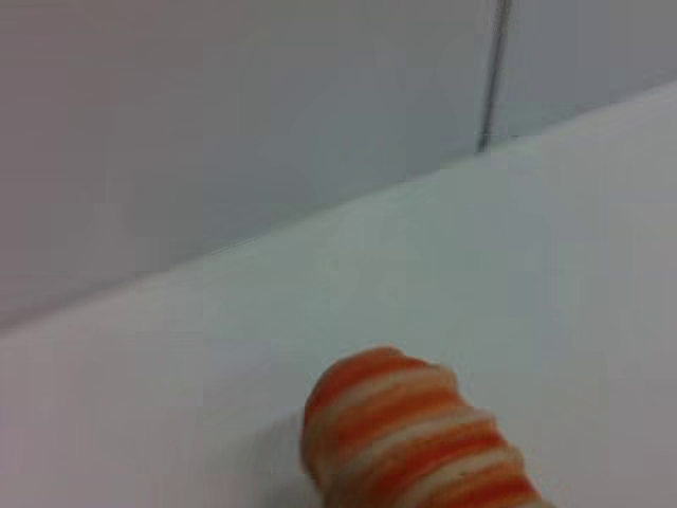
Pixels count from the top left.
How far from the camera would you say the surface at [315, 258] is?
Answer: The z-distance from the camera to the surface at [315, 258] is 0.353m.
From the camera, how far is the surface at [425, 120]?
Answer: The range from the camera to the surface at [425, 120] is 0.351m.
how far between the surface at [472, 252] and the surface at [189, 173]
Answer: The Euclidean distance from the surface at [472, 252] to the surface at [189, 173] measures 0.154m.
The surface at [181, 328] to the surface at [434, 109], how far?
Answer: The straight-line distance between the surface at [181, 328] and the surface at [434, 109] is 0.177m.
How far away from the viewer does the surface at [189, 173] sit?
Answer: In camera coordinates, the surface at [189, 173] has a depth of 0.309m.
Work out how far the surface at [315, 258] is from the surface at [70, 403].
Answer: The estimated distance from the surface at [70, 403] to the surface at [315, 258] is 0.141m.
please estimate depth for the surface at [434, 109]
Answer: The surface at [434, 109] is at a depth of 0.348m.
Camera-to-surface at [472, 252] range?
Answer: Relative to the camera, the surface at [472, 252] sits at a depth of 0.348m.
